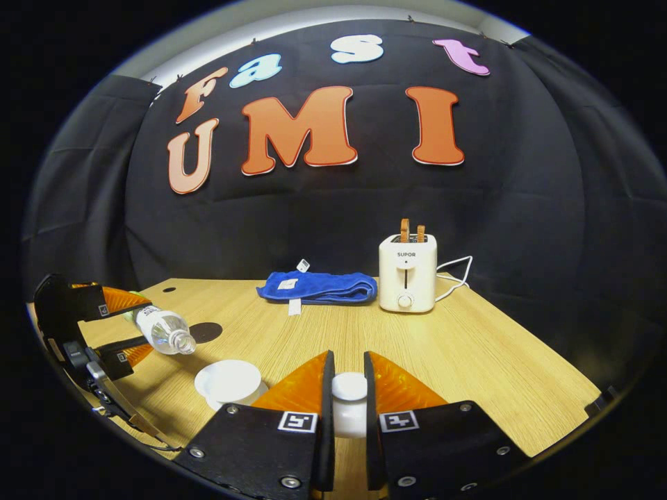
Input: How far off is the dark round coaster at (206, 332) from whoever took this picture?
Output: 39.0 cm.
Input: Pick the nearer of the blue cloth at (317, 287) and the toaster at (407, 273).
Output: The toaster.
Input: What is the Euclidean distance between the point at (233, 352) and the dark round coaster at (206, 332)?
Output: 11.6 cm.
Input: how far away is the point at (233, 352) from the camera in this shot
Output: 32.6 cm.
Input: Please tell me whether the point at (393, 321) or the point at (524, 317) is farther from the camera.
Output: The point at (524, 317).
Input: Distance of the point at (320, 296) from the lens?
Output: 54.0 cm.
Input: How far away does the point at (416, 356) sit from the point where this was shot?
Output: 28.5 cm.
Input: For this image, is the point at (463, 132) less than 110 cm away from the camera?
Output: Yes.
